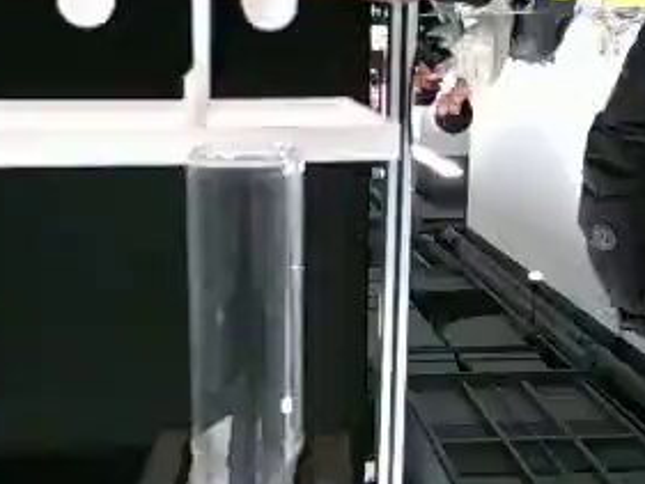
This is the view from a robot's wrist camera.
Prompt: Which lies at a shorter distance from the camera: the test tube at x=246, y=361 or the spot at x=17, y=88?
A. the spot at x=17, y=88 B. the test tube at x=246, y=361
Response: B

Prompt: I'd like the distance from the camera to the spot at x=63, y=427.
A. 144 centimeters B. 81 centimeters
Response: A

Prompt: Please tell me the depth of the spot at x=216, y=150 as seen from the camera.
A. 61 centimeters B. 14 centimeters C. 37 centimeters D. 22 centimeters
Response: B

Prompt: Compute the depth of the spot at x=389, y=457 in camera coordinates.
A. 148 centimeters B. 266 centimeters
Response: A

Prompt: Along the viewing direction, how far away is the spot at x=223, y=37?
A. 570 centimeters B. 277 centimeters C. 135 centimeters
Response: C

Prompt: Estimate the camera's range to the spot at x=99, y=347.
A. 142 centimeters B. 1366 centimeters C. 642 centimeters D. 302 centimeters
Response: A

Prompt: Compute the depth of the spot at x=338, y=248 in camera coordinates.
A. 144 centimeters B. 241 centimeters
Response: A

